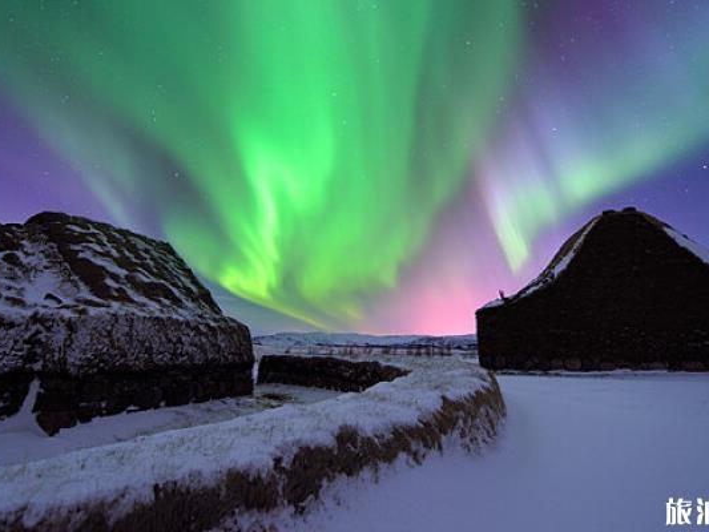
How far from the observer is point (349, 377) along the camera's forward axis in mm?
9957

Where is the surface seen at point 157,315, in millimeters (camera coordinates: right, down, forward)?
(-2852, 727, 5987)

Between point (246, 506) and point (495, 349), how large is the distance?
15139 millimetres

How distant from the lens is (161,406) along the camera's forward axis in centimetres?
578

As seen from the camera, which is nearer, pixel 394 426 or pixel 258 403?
pixel 394 426

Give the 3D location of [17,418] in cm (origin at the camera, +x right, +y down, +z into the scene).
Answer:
(-350, 159, 432)

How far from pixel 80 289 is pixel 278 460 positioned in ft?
16.5

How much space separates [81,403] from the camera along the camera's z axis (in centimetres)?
469

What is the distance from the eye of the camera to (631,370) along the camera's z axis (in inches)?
533

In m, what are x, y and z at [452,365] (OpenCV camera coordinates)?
(1.93, 1.94, 7.93)

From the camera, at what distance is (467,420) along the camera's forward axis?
12.4 feet

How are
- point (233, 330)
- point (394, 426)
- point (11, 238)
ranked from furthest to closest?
point (233, 330), point (11, 238), point (394, 426)

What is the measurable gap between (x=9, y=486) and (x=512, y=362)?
51.7 feet

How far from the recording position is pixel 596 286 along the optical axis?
14.5 meters

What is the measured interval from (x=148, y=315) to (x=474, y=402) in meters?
4.49

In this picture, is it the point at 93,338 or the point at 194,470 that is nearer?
the point at 194,470

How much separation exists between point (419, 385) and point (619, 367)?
1270cm

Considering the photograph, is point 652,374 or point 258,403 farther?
point 652,374

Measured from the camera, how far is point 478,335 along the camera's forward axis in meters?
16.1

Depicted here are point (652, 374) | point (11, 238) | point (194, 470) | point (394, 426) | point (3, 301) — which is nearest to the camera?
point (194, 470)

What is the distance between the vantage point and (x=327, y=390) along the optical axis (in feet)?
35.3

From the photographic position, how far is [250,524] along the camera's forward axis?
1.86m

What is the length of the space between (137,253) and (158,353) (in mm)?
3237
